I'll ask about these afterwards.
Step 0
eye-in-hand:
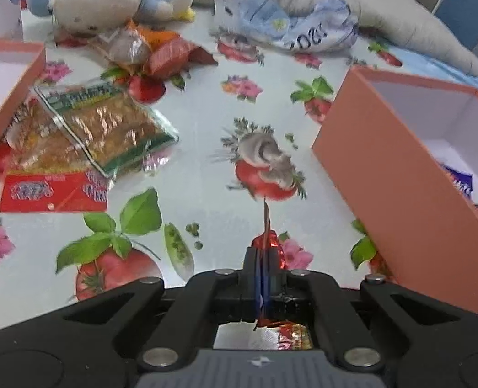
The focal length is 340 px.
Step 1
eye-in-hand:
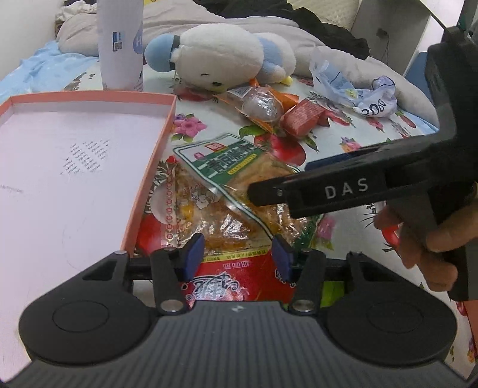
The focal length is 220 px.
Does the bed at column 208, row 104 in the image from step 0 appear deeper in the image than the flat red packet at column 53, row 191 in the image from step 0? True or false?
true

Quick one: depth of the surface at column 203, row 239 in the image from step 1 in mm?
I'd estimate 139 mm.

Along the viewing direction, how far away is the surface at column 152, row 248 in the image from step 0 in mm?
Somewhere near 270 mm.

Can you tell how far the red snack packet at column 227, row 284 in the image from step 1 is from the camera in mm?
151 mm or so.

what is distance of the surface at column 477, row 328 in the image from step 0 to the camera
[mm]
That's 59 mm.

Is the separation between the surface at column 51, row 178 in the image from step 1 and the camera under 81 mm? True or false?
false

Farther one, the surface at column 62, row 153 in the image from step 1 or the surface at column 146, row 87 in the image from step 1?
The farther one is the surface at column 146, row 87 in the image from step 1.

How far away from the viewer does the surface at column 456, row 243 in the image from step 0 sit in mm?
It's roughly 235 mm from the lens.

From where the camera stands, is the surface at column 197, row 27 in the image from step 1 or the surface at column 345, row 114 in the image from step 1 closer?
The surface at column 197, row 27 in the image from step 1, it seems.

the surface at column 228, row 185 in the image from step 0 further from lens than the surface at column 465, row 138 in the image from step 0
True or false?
false

